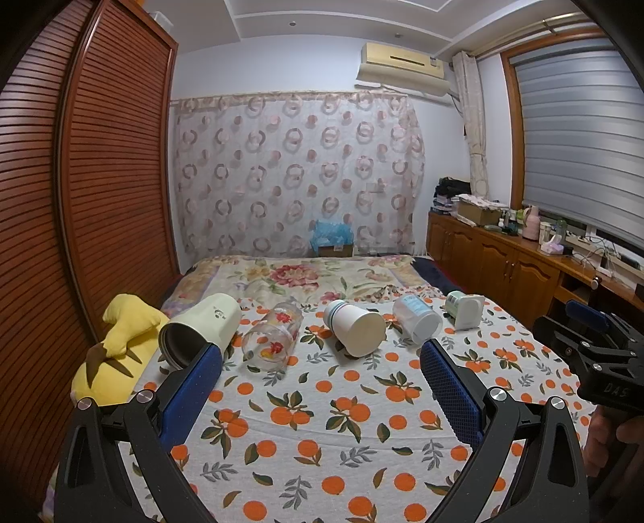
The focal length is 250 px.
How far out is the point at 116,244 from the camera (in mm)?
710

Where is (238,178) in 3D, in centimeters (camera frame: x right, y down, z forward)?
(-73.0, -84.1, 198.5)

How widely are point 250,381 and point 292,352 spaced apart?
8.3 centimetres

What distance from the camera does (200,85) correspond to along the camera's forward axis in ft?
5.314

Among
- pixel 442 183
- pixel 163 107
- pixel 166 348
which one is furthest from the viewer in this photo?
pixel 442 183

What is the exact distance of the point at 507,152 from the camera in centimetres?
146.4

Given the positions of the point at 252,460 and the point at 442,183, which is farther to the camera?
the point at 442,183

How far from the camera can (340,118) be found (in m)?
1.887

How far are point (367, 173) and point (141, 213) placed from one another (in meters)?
1.836

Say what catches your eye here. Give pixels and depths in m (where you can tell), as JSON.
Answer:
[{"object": "bed", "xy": [322, 435], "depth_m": 0.224}, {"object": "cream tumbler", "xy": [201, 332], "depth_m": 0.266}, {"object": "clear plastic cup", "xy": [417, 320]}, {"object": "yellow plush toy", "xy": [117, 354], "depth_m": 0.384}, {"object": "white square cup", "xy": [467, 310], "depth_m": 0.388}, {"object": "clear printed glass", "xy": [274, 338]}]

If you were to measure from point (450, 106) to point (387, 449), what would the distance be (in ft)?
9.328

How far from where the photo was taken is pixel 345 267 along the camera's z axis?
1453 mm

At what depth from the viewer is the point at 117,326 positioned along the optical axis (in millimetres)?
428

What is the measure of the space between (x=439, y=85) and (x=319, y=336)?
252.5cm

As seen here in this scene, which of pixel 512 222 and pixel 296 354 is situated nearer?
pixel 296 354

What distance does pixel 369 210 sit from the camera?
220.4 cm

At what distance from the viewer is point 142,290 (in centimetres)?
89.4

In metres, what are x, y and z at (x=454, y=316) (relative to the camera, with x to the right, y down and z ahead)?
(0.250, 0.082, 0.414)
